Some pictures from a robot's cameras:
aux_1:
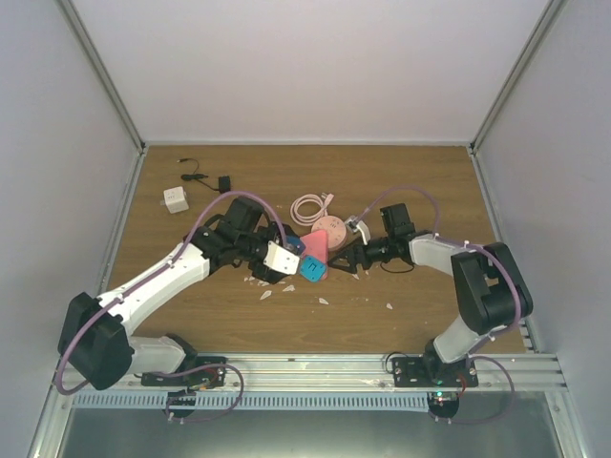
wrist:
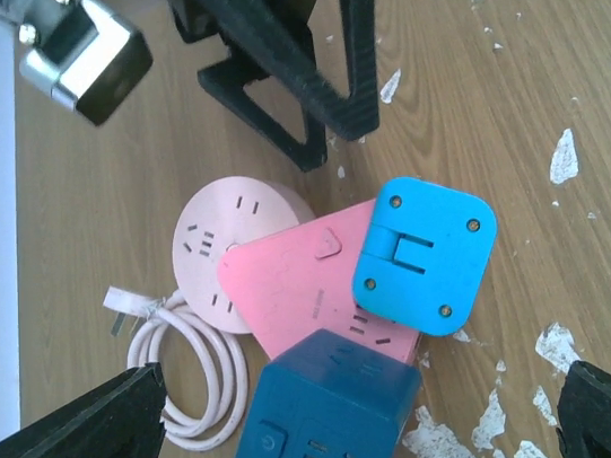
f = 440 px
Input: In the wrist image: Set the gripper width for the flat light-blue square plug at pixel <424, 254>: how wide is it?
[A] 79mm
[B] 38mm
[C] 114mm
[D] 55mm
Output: D
